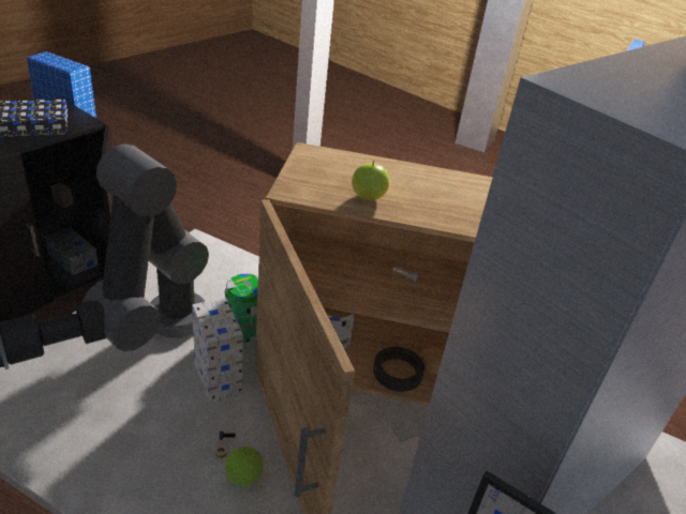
- Guess how far the point at column 267, row 406 is from the lens.
(A) 4.0 feet (B) 2.1 feet (C) 7.6 feet
- A
- Camera-to-box @ column 218, row 349 range?
(A) 0.9 feet (B) 3.8 feet (C) 7.7 feet (D) 1.8 feet
- B
- Looking at this photo, what's the depth of the cylinder @ column 432, row 359?
(A) 4.3 feet (B) 7.2 feet
- A
- Find the distance between the box @ column 218, row 349 and the point at column 267, row 406.
(A) 0.5 feet (B) 0.3 feet
- A
- How far from the camera would you say the point at column 10, row 296 is?
(A) 7.4 feet (B) 4.3 feet
- A
- please estimate depth for the point at column 606, row 485
(A) 3.5 feet (B) 5.7 feet (C) 2.2 feet (D) 9.1 feet
- A
